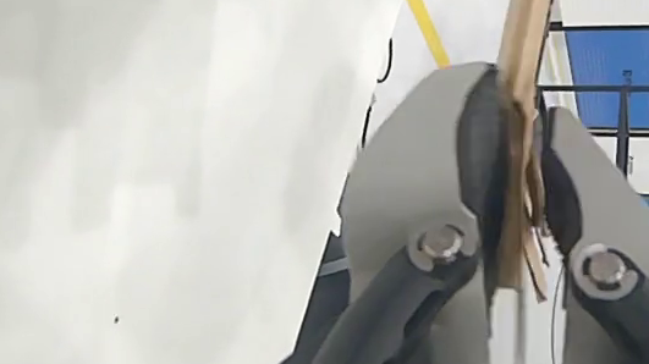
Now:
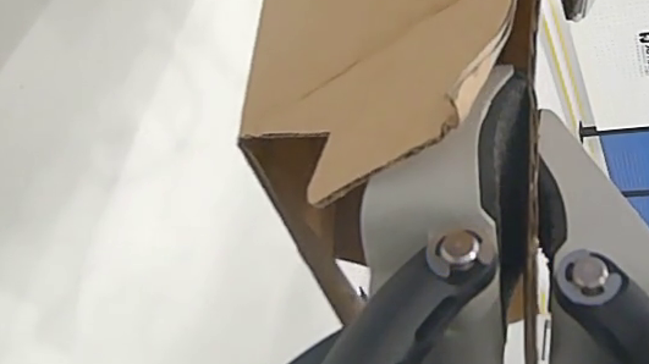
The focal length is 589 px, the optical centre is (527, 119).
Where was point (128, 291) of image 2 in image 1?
[170, 123]
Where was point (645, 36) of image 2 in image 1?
out of view
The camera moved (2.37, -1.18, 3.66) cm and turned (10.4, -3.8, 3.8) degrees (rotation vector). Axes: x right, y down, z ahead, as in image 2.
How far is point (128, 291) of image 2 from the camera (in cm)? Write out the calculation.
Same point in image 1: (170, 123)
Lens distortion: too large to triangulate
Depth ≈ 26.2 cm
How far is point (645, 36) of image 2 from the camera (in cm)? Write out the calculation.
Same point in image 1: out of view, so can't triangulate
Depth ≈ 363.5 cm
